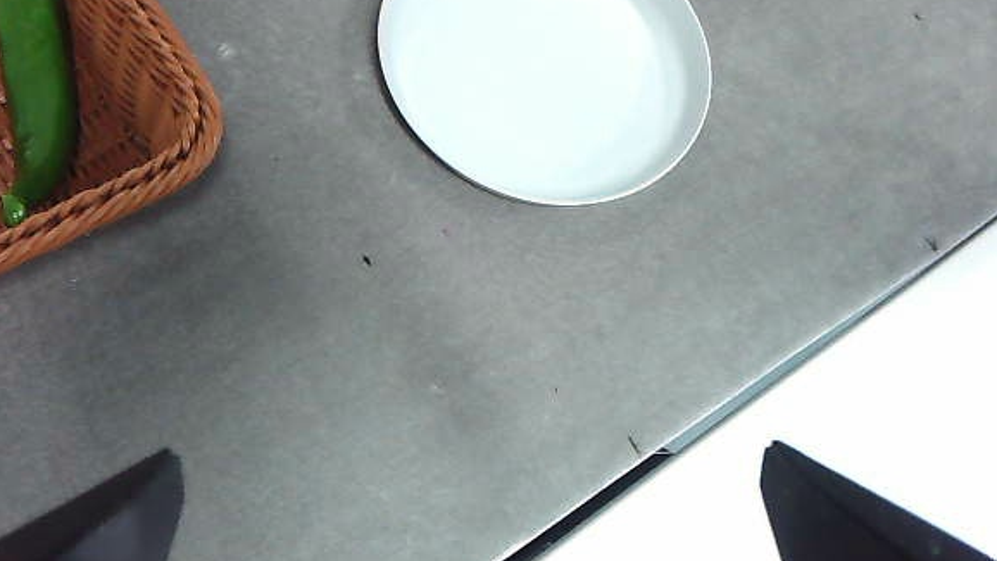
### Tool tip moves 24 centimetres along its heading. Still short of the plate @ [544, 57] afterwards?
Yes

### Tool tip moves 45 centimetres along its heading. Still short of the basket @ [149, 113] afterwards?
No

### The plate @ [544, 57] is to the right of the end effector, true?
Yes

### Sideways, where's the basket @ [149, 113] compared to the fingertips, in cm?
14.9 centimetres to the left

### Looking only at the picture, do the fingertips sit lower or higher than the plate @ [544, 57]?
Lower

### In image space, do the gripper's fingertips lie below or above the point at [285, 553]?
Above

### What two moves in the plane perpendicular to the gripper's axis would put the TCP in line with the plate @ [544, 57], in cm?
3.8 centimetres to the right / 3.3 centimetres up

